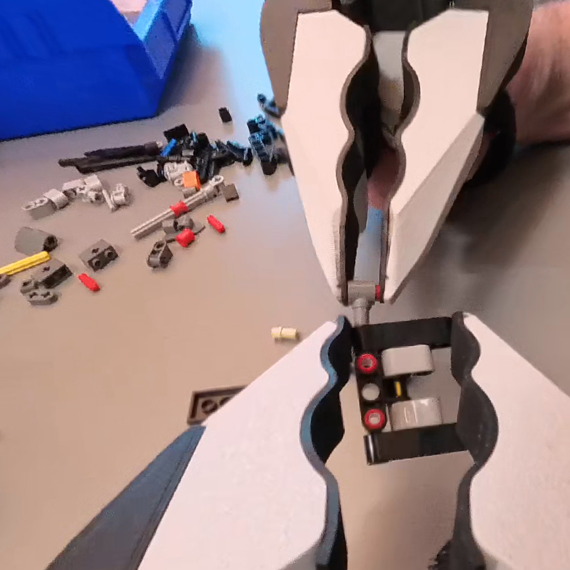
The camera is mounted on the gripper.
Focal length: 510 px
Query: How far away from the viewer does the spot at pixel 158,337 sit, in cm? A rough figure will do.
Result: The spot at pixel 158,337 sits about 27 cm away.
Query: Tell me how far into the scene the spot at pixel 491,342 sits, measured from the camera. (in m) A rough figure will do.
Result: About 0.11 m from the camera.
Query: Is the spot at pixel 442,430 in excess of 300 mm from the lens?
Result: no
